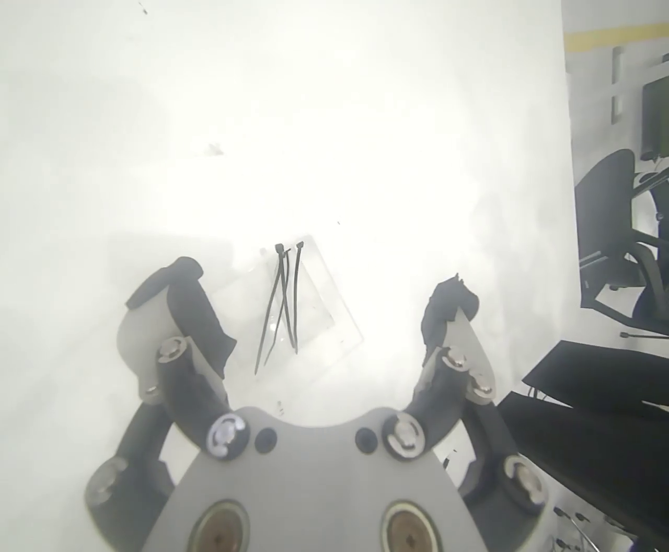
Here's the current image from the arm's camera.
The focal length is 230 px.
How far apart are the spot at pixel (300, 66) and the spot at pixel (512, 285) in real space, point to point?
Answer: 36.6 centimeters
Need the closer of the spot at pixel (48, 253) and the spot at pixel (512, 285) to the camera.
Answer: the spot at pixel (48, 253)
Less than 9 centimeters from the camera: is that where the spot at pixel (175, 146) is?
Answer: no
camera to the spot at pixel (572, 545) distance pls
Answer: 234.1 centimeters
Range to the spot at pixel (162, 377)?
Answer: 6.5 centimeters
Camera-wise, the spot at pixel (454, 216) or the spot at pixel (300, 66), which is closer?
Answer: the spot at pixel (300, 66)
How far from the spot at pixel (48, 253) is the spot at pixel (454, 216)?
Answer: 34.2 centimeters
